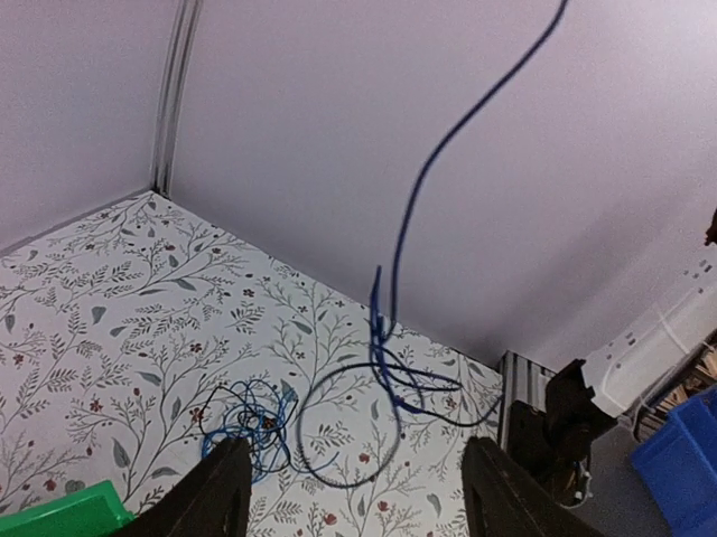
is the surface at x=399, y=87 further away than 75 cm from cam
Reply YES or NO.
NO
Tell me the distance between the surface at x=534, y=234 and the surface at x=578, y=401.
around 26.7 cm
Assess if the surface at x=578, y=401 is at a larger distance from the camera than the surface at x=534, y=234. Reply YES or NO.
NO
